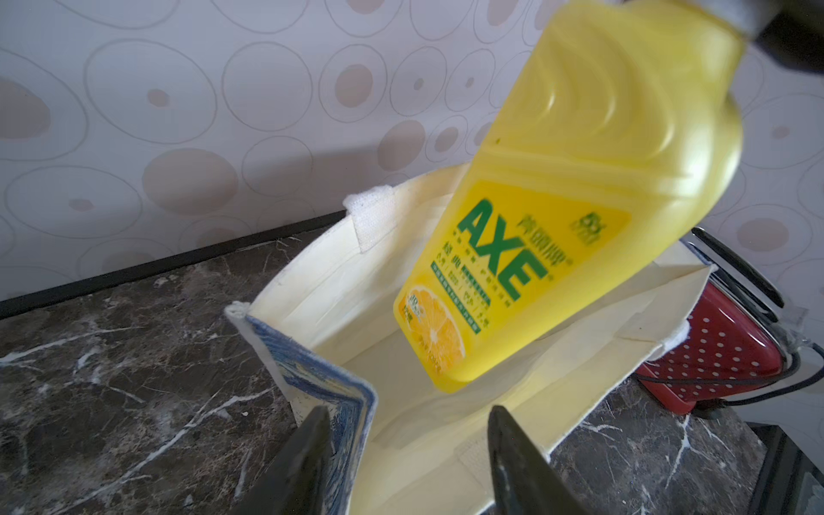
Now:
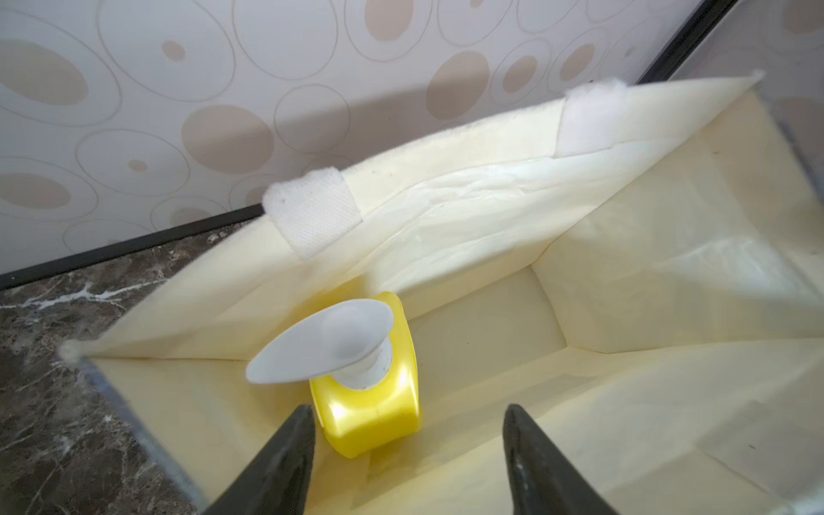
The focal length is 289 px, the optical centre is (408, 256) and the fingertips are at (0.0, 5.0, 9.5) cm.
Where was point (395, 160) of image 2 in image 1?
[419, 183]
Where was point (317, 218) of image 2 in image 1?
[376, 220]
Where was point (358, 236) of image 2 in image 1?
[389, 239]
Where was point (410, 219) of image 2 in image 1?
[414, 231]
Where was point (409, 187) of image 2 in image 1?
[422, 203]
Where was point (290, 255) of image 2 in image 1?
[356, 247]
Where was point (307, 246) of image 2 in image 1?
[367, 241]
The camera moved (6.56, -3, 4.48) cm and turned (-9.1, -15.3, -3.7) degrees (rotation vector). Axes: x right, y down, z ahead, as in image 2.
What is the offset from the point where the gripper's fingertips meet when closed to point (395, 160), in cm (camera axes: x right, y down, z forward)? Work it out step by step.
Match in image 1: (419, 183)
Lens distortion: small
Without the rotation = (419, 183) rotated by (9.1, 15.3, 3.7) degrees = (509, 130)
Disparity in x = 509 - 395 = 114 px
Pixels from centre = 509 - 408 = 101 px
Depth = (focal length · move right - pixels from centre · move ahead) / disparity = (289 · 6.56 - 101 · 4.48) / 114 = (1895.84 - 452.48) / 114 = 1443.36 / 114 = 12.7 cm
Right of the camera ≈ -0.6 cm
Down from the camera ≈ -3.9 cm
Offset = (right, down, depth) - fingertips = (-0.6, -3.9, 12.7) - (0.0, 5.0, 9.5) = (-0.6, -8.9, 3.2) cm
Would the fingertips close on that exact spot? no
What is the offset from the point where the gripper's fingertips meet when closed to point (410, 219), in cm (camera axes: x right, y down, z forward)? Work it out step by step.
Match in image 1: (414, 231)
Lens distortion: small
Without the rotation = (414, 231) rotated by (9.1, 15.3, 3.7) degrees = (498, 184)
Disparity in x = 498 - 410 = 88 px
Pixels from centre = 498 - 408 = 90 px
Depth = (focal length · move right - pixels from centre · move ahead) / disparity = (289 · 6.56 - 90 · 4.48) / 88 = (1895.84 - 403.2) / 88 = 1492.64 / 88 = 17.0 cm
Right of the camera ≈ 0.1 cm
Down from the camera ≈ -2.0 cm
Offset = (right, down, depth) - fingertips = (0.1, -2.0, 17.0) - (0.0, 5.0, 9.5) = (0.1, -7.0, 7.5) cm
Would the fingertips close on that exact spot? no
